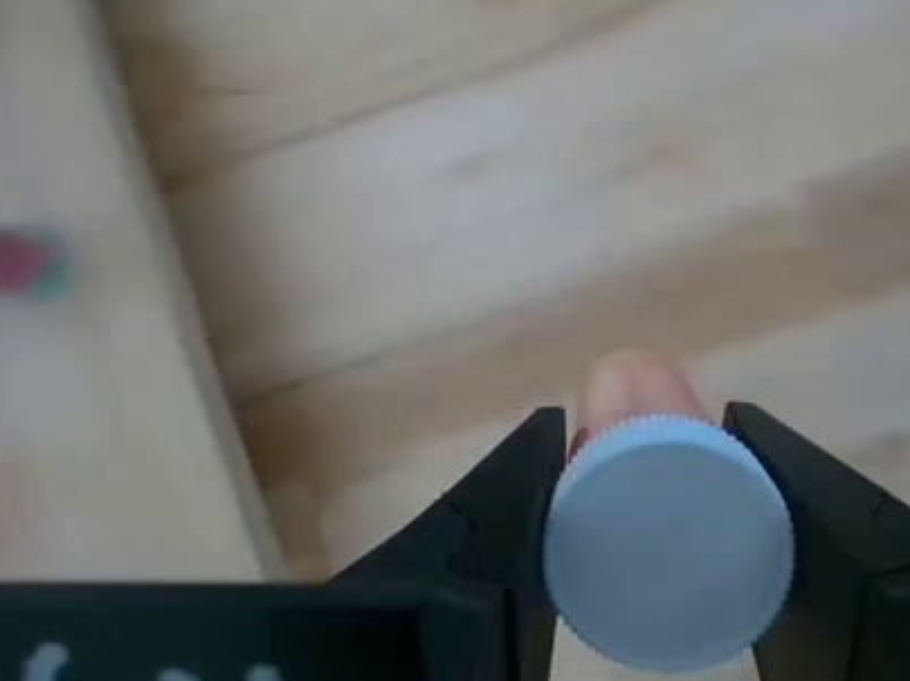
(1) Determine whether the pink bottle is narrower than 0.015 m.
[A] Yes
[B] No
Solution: B
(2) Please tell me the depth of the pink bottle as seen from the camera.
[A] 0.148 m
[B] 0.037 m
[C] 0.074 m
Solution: C
